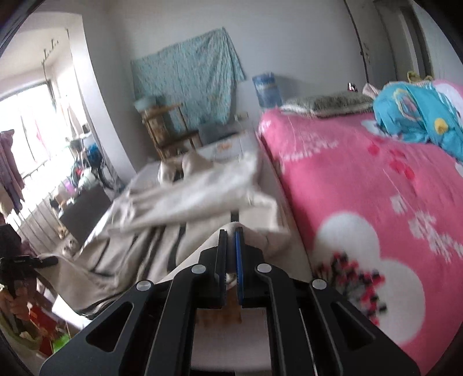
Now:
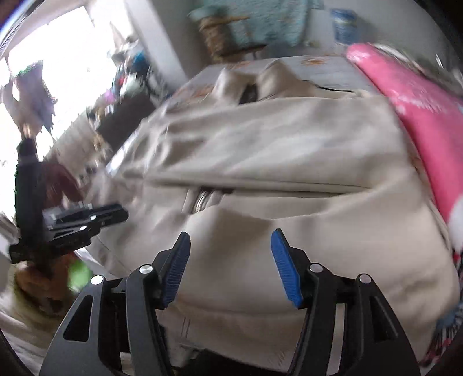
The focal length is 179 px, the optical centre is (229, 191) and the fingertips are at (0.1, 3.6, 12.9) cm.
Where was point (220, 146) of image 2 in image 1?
[161, 207]
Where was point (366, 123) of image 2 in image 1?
[236, 174]
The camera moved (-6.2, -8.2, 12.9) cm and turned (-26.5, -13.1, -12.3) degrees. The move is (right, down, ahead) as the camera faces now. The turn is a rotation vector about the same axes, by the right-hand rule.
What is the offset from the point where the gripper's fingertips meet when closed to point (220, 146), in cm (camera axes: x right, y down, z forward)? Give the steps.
Match in image 1: (161, 207)
Lens distortion: too large to triangulate
Depth by eye: about 23.8 cm
Right of the camera: about -1.3 cm
Down from the camera: about -6.1 cm
From the fingertips = (right, down, depth) - fingertips = (-1.3, -6.1, 23.8) - (0.1, 3.6, 12.9) = (-1.4, -9.7, 10.9) cm
Between the fingers? no
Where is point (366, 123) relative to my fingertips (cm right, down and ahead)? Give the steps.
Match in image 1: (236, 174)
Lens distortion: too large to triangulate
Depth by eye: about 16.4 cm
Right of the camera: about 17.3 cm
Down from the camera: about -8.6 cm
From the fingertips = (right, down, depth) - fingertips = (17.3, -8.6, 16.4) - (0.1, 3.6, 12.9) = (17.2, -12.2, 3.5) cm
Between the fingers? no
